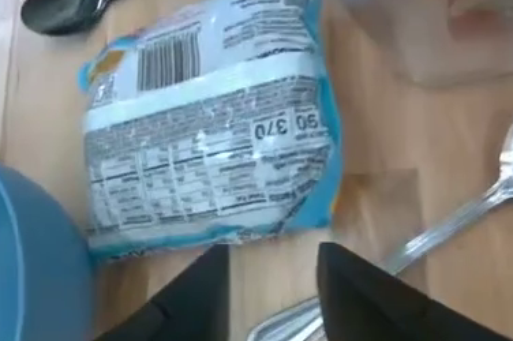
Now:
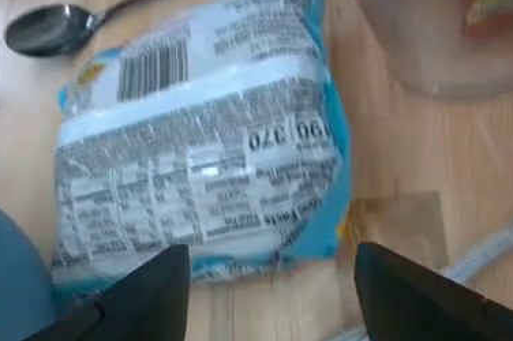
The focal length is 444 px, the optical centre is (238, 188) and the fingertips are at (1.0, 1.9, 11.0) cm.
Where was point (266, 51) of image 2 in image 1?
[269, 50]
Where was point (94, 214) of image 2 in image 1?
[123, 192]
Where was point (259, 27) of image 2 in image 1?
[263, 27]
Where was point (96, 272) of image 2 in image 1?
[127, 239]
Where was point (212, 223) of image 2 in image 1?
[225, 200]
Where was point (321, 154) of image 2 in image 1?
[317, 143]
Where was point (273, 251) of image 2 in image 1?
[277, 222]
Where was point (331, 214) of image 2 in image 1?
[325, 192]
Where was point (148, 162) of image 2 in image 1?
[168, 148]
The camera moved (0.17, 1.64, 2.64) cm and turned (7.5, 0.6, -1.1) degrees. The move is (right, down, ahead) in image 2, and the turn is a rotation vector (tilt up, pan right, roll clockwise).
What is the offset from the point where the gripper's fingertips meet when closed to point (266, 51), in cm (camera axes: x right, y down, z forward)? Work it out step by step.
Same point in image 1: (269, 50)
Lens distortion: small
Without the rotation = (269, 50) rotated by (-7.5, -0.6, 1.1) degrees = (265, 112)
Parallax in y = 112 - 51 = 61 px
Pixels from centre = 112 - 188 = -76 px
Depth = (focal length * move down - pixels from centre * move ahead) / parallax = (444 * 1.64 - (-76) * 2.64) / 61 = (728.16 - (-200.64)) / 61 = 928.8 / 61 = 15.2 cm
Right of the camera = (x - centre x) * depth / focal length = (266 - 238) * 15.2 / 444 = 1.0 cm
Down from the camera = (y - centre y) * depth / focal length = (51 - 188) * 15.2 / 444 = -4.7 cm
From the fingertips = (right, down, depth) - fingertips = (1.0, -4.7, 15.2) - (1.0, 1.9, 11.0) = (0.0, -6.6, 4.2) cm
Would closing now pinch that exact spot? no
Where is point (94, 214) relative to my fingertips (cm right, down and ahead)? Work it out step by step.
Same point in image 1: (123, 192)
Lens distortion: small
Without the rotation = (123, 192) rotated by (-7.5, -0.6, 1.1) degrees = (116, 248)
Parallax in y = 248 - 214 = 34 px
Pixels from centre = 248 - 188 = 60 px
Depth = (focal length * move down - pixels from centre * move ahead) / parallax = (444 * 1.64 - 60 * 2.64) / 34 = (728.16 - 158.4) / 34 = 569.76 / 34 = 16.8 cm
Right of the camera = (x - centre x) * depth / focal length = (94 - 238) * 16.8 / 444 = -5.4 cm
Down from the camera = (y - centre y) * depth / focal length = (214 - 188) * 16.8 / 444 = 1.0 cm
From the fingertips = (right, down, depth) - fingertips = (-5.4, 1.0, 16.8) - (1.0, 1.9, 11.0) = (-6.4, -0.9, 5.8) cm
Would closing now pinch that exact spot? no
